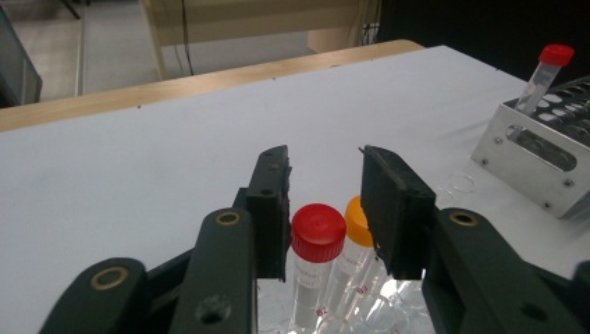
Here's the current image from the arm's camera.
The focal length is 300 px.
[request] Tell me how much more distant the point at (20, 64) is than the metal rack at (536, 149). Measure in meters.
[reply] 1.128 metres
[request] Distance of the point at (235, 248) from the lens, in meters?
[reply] 0.061 metres
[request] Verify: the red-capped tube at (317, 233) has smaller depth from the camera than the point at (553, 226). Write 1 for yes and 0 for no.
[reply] 1
